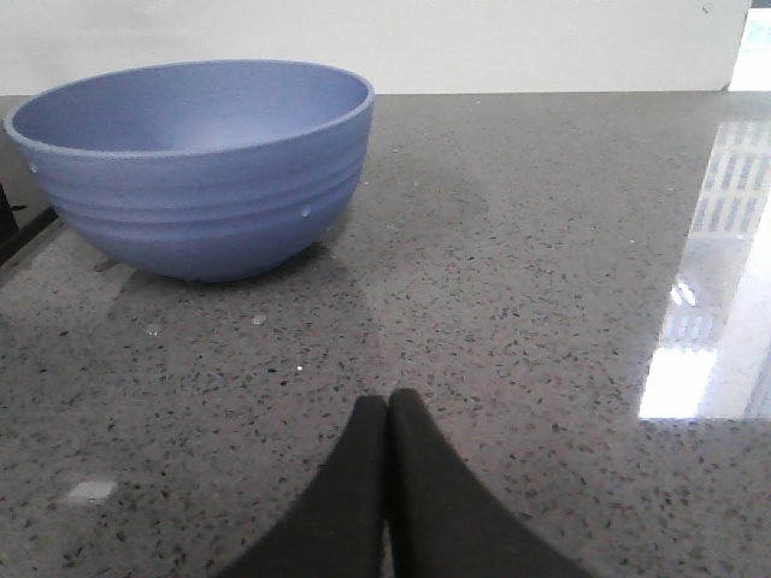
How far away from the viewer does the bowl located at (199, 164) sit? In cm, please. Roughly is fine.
19
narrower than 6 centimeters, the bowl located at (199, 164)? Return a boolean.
False
